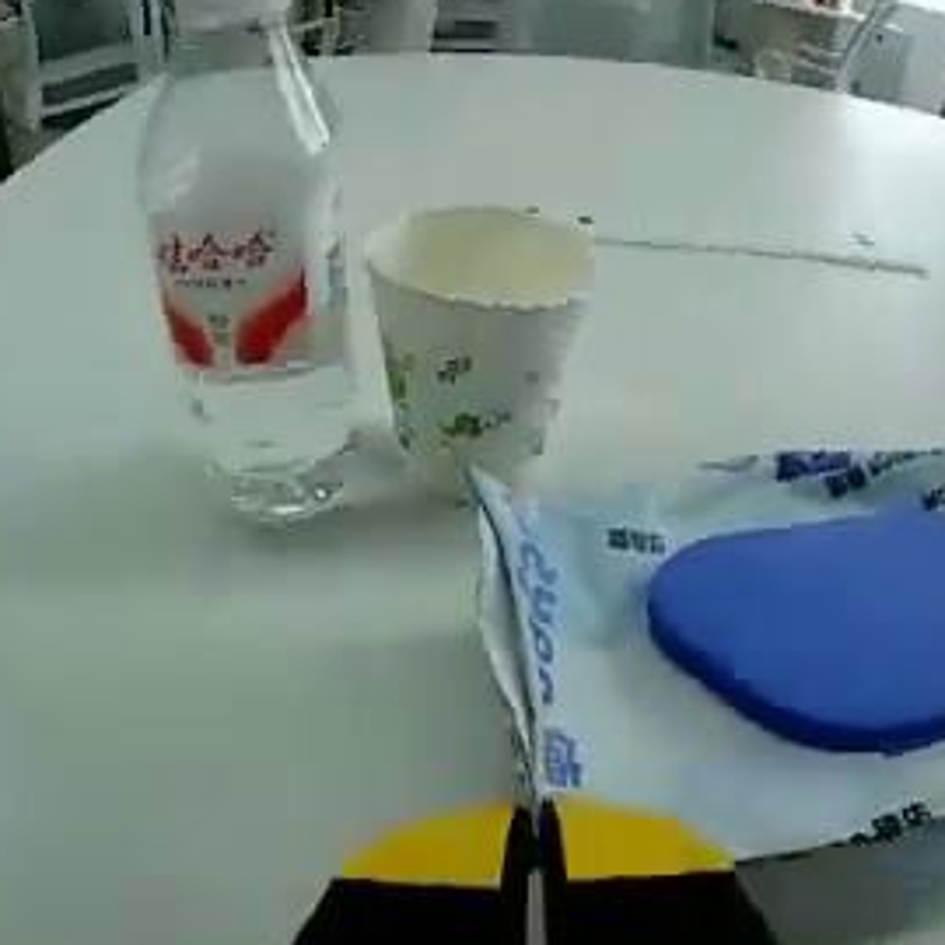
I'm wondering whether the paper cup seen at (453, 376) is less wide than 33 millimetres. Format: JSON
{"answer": false}
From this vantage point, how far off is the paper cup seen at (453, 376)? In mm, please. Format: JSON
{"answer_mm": 212}
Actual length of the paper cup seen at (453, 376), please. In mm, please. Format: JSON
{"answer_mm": 92}
